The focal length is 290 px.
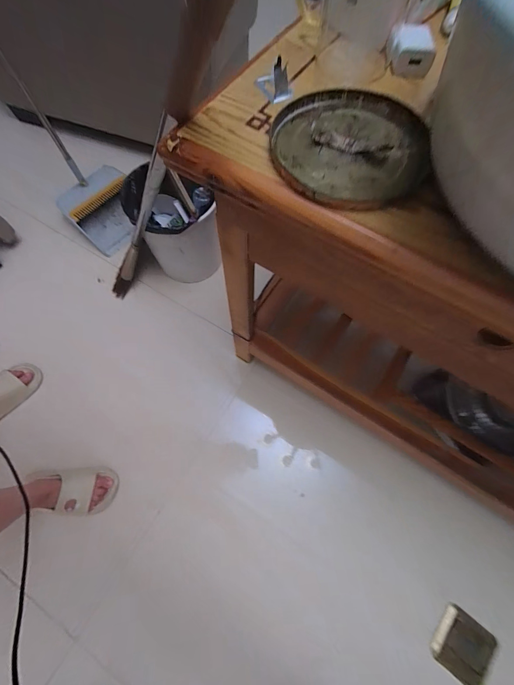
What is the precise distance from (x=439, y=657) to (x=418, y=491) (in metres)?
0.350

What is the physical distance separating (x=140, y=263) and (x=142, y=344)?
274mm

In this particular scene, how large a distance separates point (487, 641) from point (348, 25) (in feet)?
3.833

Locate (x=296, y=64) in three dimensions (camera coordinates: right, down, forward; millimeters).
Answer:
(43, -302, 313)

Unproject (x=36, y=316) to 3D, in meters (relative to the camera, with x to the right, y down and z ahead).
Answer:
(-0.740, -0.087, 0.968)

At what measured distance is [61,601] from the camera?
695 mm

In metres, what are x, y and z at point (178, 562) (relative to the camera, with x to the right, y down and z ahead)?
(-0.217, 0.609, 0.800)

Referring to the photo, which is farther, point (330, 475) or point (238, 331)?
point (330, 475)

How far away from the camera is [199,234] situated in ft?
2.507

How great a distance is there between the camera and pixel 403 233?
0.236 m

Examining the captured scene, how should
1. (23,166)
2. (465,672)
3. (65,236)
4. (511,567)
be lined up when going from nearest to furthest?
(465,672) → (511,567) → (65,236) → (23,166)

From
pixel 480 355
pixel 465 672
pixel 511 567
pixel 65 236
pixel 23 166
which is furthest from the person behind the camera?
pixel 23 166

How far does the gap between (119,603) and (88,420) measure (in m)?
0.496

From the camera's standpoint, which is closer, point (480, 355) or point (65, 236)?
point (480, 355)

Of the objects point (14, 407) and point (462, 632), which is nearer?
point (462, 632)

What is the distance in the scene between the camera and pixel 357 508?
2.930ft

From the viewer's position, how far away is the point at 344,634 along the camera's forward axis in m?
0.711

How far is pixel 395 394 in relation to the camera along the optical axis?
0.692 metres

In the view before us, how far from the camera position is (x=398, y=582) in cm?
77.2

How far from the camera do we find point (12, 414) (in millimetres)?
848

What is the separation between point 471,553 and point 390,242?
3.086 ft

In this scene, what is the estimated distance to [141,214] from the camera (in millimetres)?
652

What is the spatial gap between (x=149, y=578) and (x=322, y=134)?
1.018m
